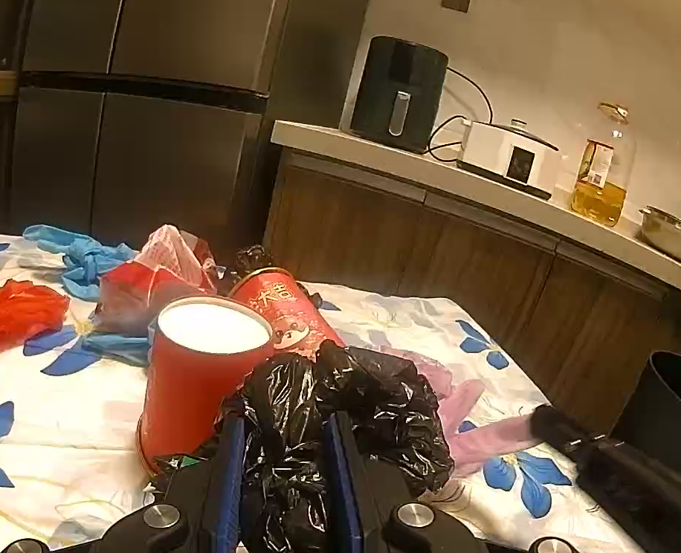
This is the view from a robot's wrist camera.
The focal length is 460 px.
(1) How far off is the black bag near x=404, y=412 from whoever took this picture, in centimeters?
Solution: 14
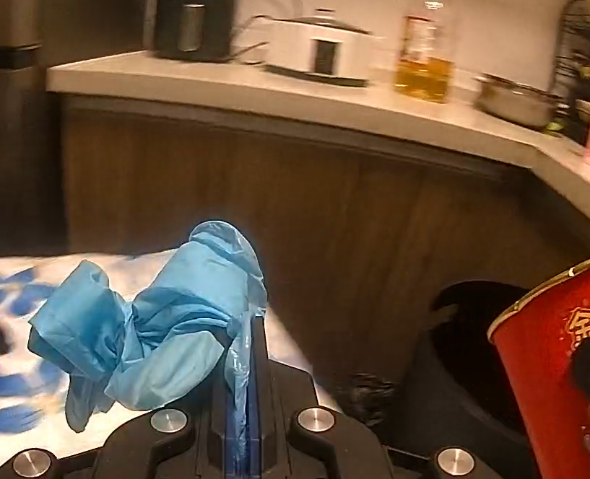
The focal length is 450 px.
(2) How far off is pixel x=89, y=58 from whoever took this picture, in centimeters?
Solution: 90
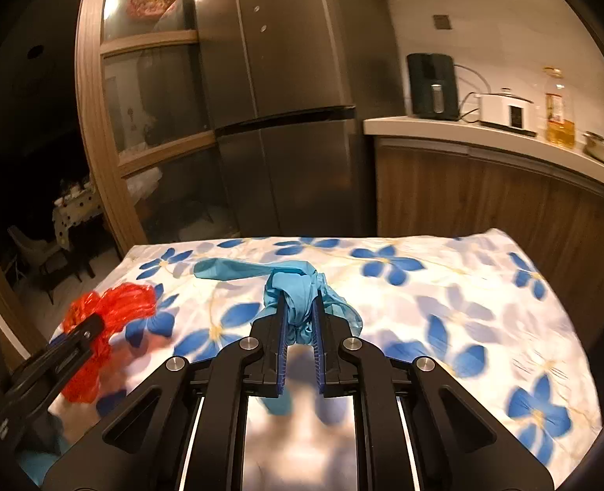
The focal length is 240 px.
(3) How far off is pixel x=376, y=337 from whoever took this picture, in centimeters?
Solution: 20
